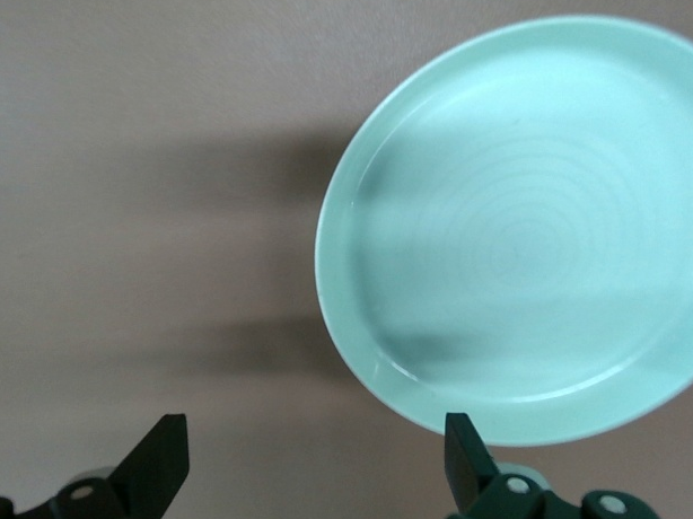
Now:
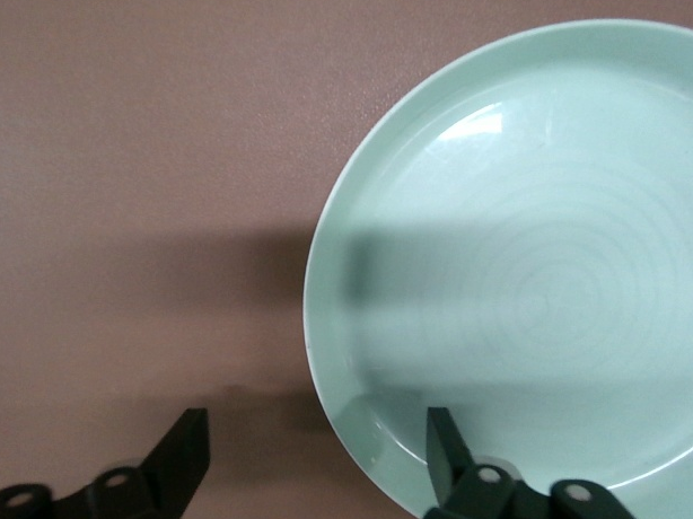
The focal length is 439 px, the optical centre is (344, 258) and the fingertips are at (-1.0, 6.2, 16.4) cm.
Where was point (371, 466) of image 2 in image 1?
[370, 381]
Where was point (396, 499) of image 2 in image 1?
[391, 407]
